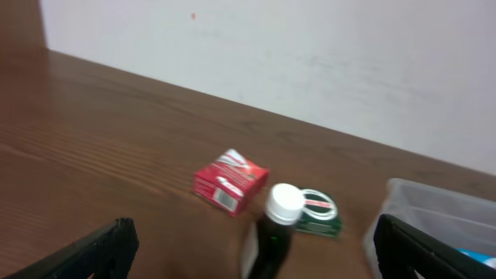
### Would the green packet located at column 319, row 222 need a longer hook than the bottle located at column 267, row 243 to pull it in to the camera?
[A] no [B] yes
B

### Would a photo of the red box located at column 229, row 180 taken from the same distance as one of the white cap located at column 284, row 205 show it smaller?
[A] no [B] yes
A

